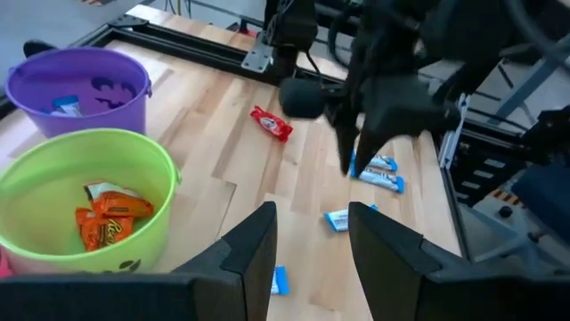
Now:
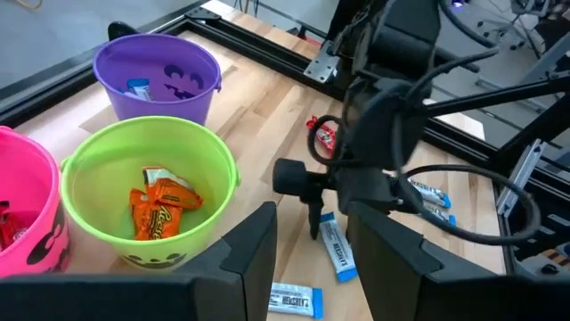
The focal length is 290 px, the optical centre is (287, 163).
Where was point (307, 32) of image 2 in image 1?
[248, 25]
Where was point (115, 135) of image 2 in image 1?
[44, 156]
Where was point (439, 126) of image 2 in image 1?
hidden
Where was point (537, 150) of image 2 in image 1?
[464, 104]
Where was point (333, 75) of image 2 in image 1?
[270, 63]
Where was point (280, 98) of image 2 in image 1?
[222, 94]
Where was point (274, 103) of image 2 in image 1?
[216, 100]
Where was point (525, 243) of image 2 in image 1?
[471, 190]
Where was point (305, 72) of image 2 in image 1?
[243, 65]
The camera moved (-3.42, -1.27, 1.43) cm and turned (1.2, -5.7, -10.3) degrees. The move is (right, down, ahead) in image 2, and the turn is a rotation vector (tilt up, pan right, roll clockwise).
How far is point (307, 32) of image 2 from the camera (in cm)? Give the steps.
In image 1: (248, 25)
Lens distortion: small
With the camera's turn undone = (248, 25) rotated by (-1.2, 5.7, 10.3) degrees = (301, 31)
Shift in x = 301 - 307 = -6 px, too small to triangulate
Depth: about 174.0 cm
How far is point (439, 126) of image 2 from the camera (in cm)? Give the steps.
In image 1: hidden, so can't triangulate
Depth: about 63.6 cm
